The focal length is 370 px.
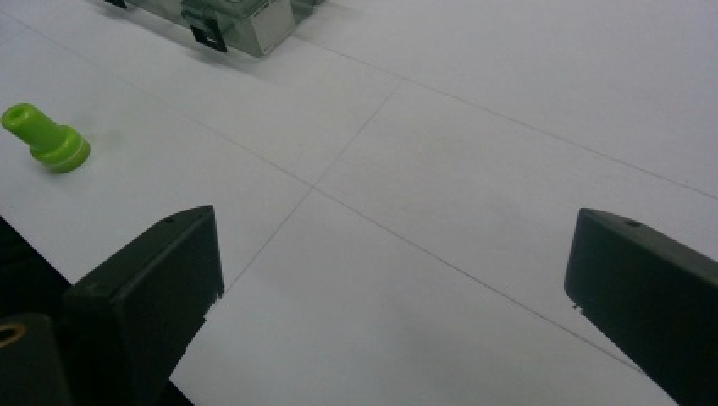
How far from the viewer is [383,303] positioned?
16.3 cm

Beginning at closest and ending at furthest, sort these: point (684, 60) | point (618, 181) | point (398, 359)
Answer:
point (398, 359) → point (618, 181) → point (684, 60)

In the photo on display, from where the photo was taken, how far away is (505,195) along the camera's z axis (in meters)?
0.182

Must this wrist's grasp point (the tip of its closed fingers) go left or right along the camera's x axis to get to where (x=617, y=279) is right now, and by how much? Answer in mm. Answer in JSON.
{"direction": "right", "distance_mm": 46}

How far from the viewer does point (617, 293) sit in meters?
0.078

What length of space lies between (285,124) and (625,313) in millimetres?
189

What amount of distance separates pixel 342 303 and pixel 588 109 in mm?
170

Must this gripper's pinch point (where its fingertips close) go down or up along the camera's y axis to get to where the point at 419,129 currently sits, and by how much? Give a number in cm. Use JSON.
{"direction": "up", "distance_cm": 4.8}

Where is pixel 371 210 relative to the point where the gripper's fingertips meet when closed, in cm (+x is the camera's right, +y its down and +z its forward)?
(-0.2, -0.2, 7.4)

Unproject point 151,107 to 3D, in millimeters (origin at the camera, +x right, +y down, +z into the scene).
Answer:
(-136, -63, 241)

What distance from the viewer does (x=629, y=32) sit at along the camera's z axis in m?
0.227

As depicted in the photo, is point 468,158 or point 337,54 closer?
point 468,158

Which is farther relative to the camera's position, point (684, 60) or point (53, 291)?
point (684, 60)

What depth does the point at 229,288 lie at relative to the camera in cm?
17.5

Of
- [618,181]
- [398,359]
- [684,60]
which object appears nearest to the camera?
[398,359]

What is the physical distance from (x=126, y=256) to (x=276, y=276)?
0.360ft

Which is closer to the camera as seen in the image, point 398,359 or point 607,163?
point 398,359

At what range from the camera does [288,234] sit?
18.5 centimetres

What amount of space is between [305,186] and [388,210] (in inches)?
1.85

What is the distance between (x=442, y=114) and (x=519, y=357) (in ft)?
0.430

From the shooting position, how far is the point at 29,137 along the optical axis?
0.199m

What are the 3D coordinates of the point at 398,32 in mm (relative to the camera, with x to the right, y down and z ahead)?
(28, -116, 250)

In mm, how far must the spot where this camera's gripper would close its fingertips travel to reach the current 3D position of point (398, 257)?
64

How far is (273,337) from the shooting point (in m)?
0.161

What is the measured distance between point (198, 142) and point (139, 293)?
0.582ft

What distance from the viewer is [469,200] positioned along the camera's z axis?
0.600 feet

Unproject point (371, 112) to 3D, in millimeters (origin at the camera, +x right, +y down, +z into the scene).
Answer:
(8, -53, 218)
